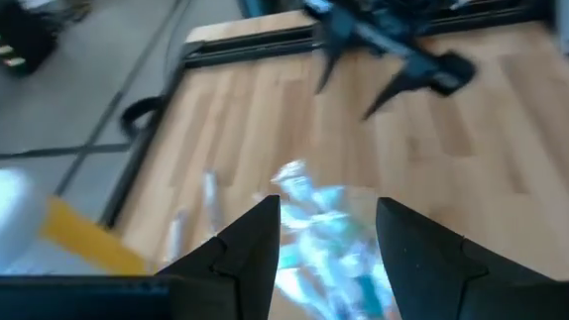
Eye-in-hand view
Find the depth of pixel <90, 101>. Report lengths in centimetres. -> around 233.7 cm
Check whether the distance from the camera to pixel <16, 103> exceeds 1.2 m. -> yes
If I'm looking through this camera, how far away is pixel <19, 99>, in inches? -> around 102.2 in
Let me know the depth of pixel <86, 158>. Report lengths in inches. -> around 77.7 in
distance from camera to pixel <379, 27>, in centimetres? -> around 30.5 cm
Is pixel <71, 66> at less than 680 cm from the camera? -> yes
